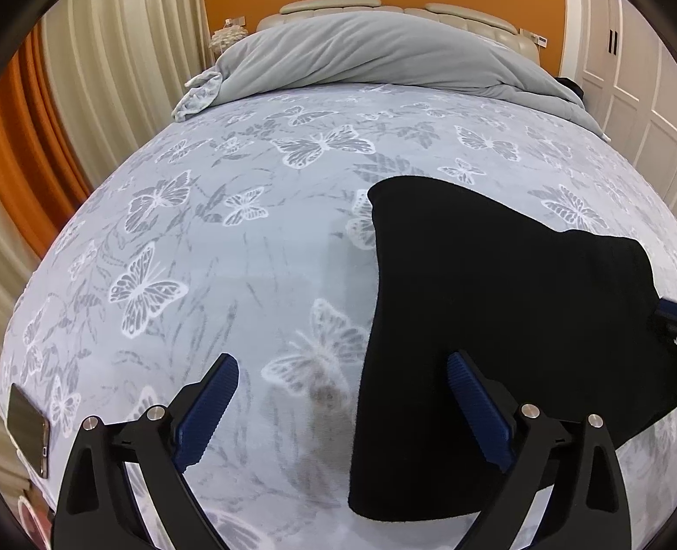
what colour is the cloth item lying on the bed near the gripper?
black
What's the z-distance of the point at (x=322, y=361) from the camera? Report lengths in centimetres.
About 16.5 cm.
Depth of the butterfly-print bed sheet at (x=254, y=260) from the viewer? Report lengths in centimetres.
22.3 cm from the camera.
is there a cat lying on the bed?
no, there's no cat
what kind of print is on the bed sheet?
it has white butterflies with grey leafy sprigs on a pale background.
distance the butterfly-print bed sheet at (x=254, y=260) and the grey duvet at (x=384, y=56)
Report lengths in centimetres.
Somewhere around 74.3 cm.
